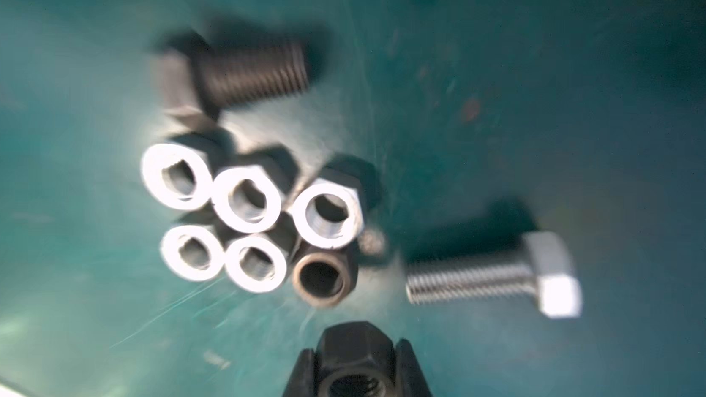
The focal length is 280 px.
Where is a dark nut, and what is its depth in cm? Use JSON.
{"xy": [326, 270], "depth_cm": 11.0}
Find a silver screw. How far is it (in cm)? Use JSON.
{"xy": [532, 270], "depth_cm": 8.8}
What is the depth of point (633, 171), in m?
0.089
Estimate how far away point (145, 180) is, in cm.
11.5
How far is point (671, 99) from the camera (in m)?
0.081
